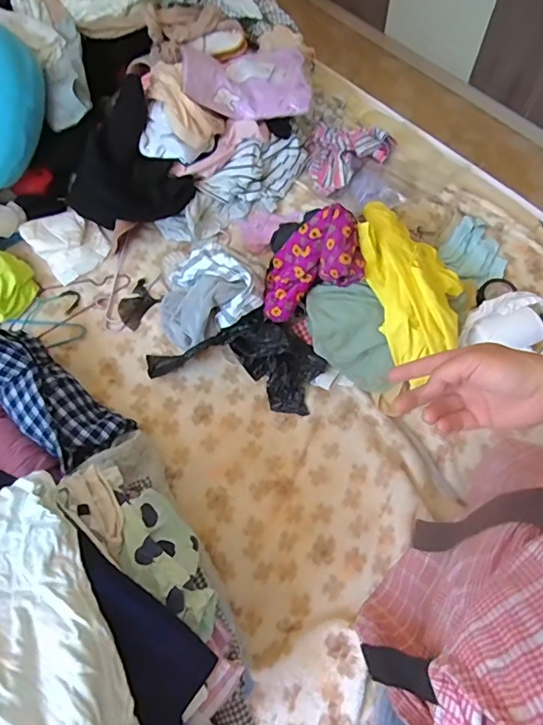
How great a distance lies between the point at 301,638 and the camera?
700 mm

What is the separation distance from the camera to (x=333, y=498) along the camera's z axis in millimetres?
781

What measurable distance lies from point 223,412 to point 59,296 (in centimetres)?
38.9

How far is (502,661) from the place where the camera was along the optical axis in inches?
9.30

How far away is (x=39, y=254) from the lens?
94.3 cm

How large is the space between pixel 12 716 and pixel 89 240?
77.6cm

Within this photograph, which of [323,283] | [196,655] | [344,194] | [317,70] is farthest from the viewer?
[317,70]

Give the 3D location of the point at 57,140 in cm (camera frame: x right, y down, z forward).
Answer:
(-40.8, -42.2, 95.2)

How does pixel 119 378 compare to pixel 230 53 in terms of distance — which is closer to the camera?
pixel 119 378

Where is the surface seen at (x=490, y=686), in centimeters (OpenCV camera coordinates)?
(10.1, 15.0, 23.0)

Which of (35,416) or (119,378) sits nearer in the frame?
(35,416)

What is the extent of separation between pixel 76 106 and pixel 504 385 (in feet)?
2.877

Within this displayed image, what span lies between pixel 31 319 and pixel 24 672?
0.620 metres

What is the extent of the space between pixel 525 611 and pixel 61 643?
406 mm

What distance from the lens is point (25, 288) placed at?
2.952ft

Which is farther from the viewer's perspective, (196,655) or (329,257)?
(329,257)

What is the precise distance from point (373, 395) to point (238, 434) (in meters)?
0.230

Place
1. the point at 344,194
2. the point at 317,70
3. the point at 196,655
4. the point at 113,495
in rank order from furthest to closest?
the point at 317,70 > the point at 344,194 > the point at 113,495 > the point at 196,655

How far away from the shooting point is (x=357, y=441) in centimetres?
80.3

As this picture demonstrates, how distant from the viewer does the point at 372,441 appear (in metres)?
0.800

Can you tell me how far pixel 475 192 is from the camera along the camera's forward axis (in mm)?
982

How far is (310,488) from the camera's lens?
78.7 centimetres

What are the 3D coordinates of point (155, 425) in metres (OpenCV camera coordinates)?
(-0.193, 0.104, 0.831)
